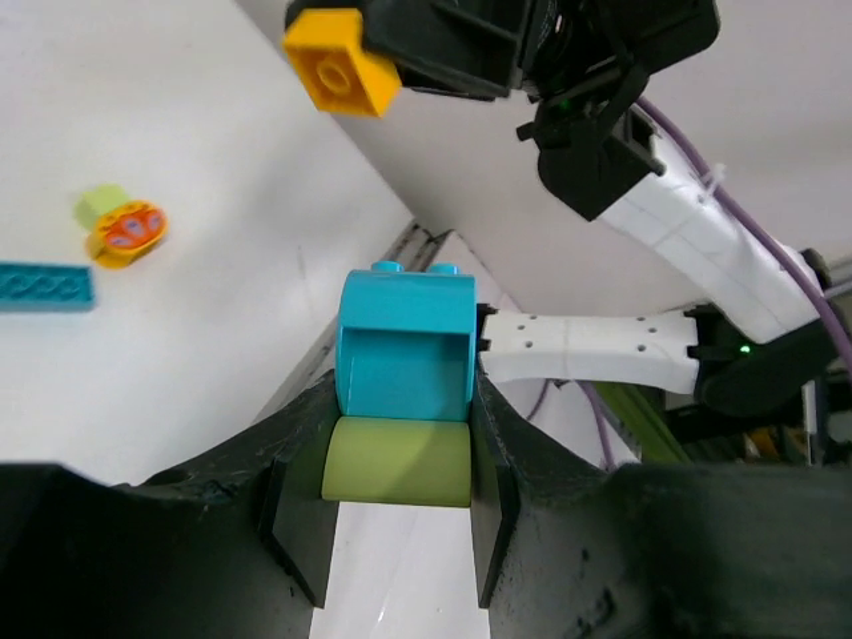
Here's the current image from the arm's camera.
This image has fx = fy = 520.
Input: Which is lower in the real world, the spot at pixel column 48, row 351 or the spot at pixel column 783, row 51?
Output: spot at pixel column 48, row 351
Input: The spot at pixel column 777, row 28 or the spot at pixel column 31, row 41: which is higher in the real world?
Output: spot at pixel column 777, row 28
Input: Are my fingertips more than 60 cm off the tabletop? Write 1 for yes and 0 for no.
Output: 0
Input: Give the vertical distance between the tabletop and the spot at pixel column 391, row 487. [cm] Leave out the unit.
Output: 36.5
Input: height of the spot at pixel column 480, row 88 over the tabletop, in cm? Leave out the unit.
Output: 36.4
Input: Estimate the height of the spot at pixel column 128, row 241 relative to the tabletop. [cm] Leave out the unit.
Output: 3.2
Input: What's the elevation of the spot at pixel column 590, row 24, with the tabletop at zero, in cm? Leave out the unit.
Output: 39.0
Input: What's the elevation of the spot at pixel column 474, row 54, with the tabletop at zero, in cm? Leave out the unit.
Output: 36.9
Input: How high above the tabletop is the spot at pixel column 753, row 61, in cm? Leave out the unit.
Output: 43.6
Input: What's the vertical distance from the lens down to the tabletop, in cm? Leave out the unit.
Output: 45.7
